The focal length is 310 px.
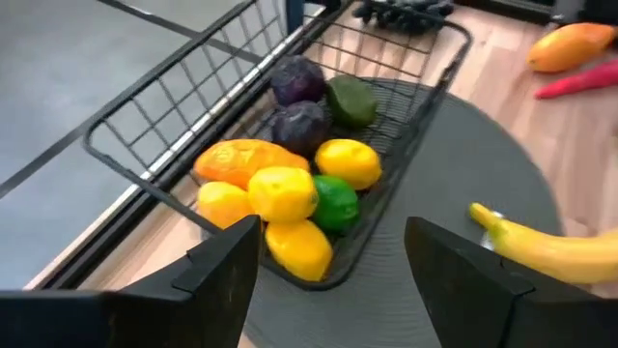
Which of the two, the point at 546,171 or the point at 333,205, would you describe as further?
the point at 546,171

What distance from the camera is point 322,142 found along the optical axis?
0.34 m

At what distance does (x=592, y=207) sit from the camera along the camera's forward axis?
32.2 centimetres

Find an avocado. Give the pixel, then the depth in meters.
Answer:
[352, 101], 0.373 meters

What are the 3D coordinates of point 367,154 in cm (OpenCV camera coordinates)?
(5.7, -2.3, 31.4)

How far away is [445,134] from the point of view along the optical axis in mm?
378

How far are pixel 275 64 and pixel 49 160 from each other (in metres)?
1.47

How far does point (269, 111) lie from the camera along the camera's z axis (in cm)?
41.1

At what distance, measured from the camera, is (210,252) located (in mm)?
75

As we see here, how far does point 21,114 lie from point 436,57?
1973 millimetres

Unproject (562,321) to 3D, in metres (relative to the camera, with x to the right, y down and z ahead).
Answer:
(0.040, 0.023, 0.049)

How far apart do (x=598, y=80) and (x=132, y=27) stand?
2285 mm

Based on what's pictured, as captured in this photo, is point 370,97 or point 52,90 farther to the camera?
point 52,90

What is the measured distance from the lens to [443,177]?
346 millimetres

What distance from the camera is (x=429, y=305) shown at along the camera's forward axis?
9.1 centimetres

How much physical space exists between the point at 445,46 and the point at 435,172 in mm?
234

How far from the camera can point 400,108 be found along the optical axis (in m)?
0.40

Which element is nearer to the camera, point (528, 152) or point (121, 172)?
point (121, 172)
